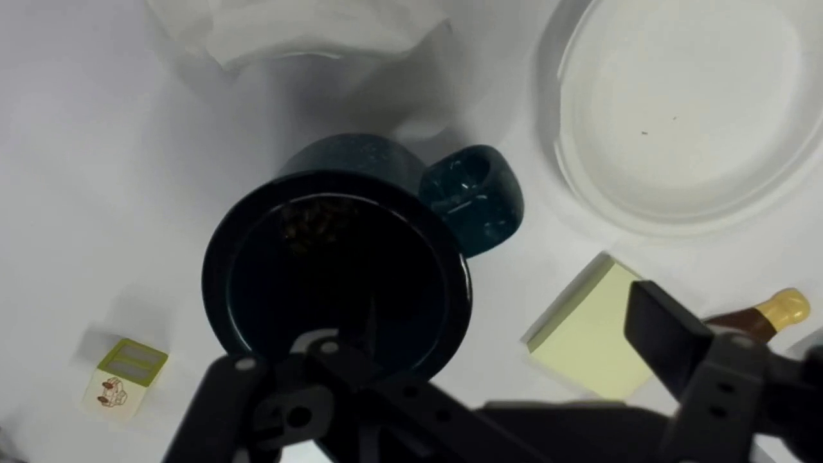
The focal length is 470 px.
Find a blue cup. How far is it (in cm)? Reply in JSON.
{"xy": [407, 216], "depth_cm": 15.9}
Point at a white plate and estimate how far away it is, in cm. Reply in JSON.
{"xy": [692, 72], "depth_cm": 23.5}
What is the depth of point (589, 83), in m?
0.232
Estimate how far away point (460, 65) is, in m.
0.230
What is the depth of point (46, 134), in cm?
23.9
